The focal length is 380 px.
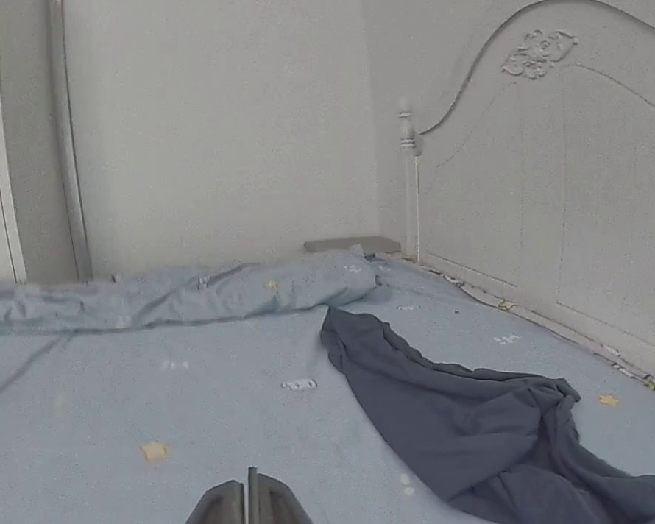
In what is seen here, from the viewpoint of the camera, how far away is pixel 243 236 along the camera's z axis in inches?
74.25

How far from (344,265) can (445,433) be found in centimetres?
65.4

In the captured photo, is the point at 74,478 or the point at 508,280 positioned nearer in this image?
the point at 74,478

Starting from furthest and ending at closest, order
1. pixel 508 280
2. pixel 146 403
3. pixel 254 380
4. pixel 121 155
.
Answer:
1. pixel 121 155
2. pixel 508 280
3. pixel 254 380
4. pixel 146 403

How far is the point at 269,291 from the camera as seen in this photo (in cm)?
90.4

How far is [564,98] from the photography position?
682mm

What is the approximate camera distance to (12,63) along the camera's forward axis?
44.73 inches

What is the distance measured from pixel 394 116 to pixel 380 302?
103.8cm

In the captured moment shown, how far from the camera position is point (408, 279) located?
1.121 meters

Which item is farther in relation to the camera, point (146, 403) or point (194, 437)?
point (146, 403)

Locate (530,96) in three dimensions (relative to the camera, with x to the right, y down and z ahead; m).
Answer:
(0.446, -0.352, 0.771)

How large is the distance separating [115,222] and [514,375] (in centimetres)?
184.4

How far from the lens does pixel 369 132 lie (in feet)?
6.412

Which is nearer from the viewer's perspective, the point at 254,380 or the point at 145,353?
the point at 254,380

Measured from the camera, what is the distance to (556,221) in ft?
2.476

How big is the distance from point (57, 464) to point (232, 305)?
22.12 inches

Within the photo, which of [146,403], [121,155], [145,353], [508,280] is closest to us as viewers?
[146,403]

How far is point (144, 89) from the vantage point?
5.445 feet

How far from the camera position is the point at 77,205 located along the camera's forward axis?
1.650 meters

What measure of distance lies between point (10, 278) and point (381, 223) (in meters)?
1.780

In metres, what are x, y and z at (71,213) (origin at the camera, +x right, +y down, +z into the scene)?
(-1.283, -0.268, 1.647)

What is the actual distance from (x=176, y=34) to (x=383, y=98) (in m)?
1.057

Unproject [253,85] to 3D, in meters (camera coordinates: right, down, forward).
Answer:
(-0.336, -0.881, 1.786)
